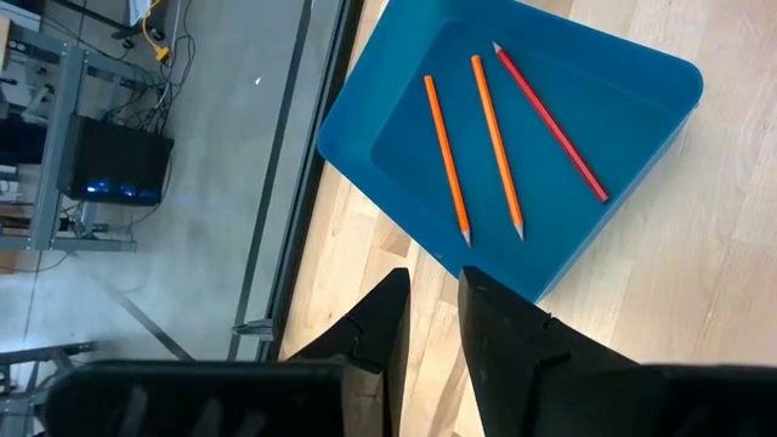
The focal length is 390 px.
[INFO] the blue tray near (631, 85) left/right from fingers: right: 0.163 metres
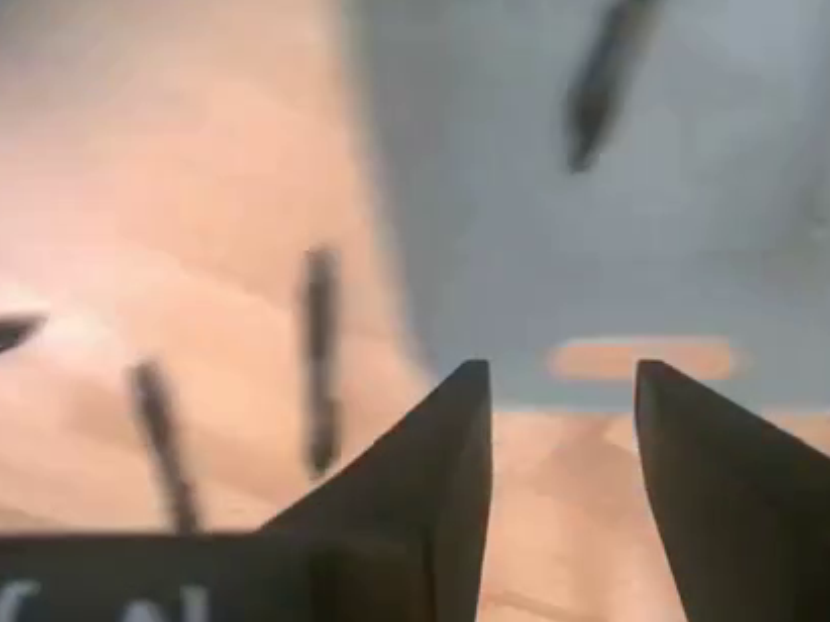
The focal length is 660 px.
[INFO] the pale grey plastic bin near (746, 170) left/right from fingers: right: 0.075 metres
